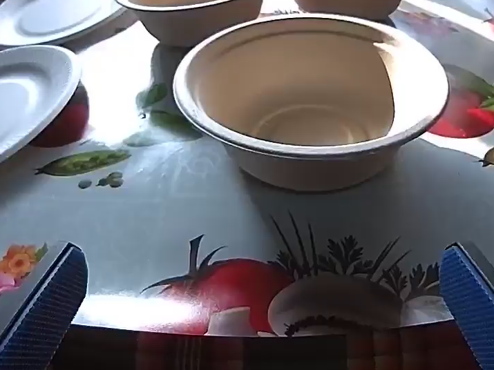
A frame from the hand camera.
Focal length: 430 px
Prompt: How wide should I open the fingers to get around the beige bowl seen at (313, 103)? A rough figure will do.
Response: About 0.12 m across.

